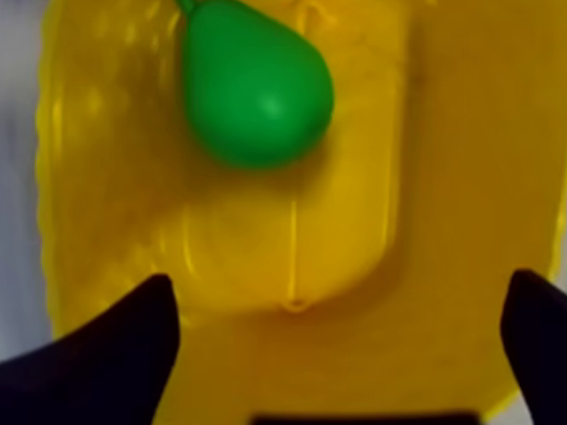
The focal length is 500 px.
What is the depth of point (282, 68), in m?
0.19
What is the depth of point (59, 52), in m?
0.14
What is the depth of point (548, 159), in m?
0.18
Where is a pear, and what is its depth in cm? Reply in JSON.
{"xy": [254, 81], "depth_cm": 18.7}
